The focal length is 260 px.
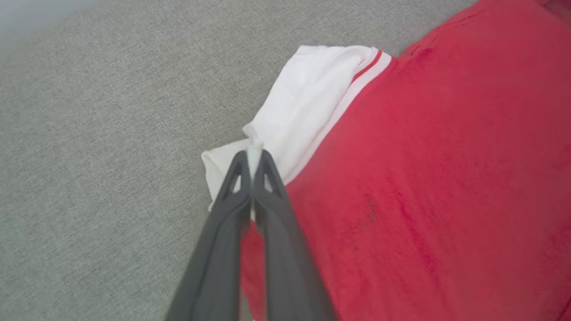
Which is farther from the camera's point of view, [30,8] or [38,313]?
[30,8]

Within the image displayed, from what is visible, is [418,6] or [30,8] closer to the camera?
[418,6]

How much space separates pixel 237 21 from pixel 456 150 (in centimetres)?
20.5

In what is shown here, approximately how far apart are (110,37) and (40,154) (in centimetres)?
11.2

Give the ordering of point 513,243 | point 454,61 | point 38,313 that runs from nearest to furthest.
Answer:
point 38,313
point 513,243
point 454,61

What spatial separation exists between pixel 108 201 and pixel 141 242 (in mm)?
36

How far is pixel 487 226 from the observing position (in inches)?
7.85

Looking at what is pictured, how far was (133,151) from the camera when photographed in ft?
0.590

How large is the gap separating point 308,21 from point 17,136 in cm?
25.1

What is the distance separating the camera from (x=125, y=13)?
0.218 m

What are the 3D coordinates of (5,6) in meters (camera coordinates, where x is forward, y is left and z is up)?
(0.267, 0.345, 0.188)

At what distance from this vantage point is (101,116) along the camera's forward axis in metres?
0.185

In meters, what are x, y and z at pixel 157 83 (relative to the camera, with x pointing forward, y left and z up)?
(0.196, 0.101, 0.061)

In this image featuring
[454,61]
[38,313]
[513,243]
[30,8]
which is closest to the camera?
[38,313]

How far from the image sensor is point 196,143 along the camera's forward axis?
18.6cm

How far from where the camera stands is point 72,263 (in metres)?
0.158

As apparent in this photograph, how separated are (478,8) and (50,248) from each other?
39.9cm

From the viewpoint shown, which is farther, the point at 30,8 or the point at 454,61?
the point at 30,8

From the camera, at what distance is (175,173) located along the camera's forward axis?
0.588 ft

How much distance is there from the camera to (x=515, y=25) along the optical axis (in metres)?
0.244

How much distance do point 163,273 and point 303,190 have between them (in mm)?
104

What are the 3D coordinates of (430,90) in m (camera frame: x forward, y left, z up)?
(0.215, -0.116, 0.056)

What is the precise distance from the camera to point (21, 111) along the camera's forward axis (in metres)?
0.182
